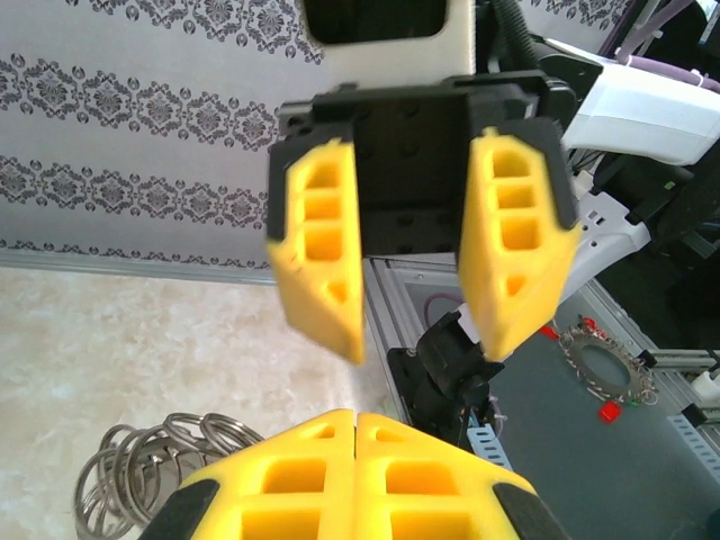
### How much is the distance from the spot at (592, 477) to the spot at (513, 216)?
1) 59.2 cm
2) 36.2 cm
1)

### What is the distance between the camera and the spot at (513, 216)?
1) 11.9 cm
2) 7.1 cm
1)

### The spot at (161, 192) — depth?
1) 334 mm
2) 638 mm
2)

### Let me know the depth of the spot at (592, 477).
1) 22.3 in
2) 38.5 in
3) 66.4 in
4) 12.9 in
1)

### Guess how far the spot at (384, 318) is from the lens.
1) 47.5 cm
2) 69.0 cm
2)

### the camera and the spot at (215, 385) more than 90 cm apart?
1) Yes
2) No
2)

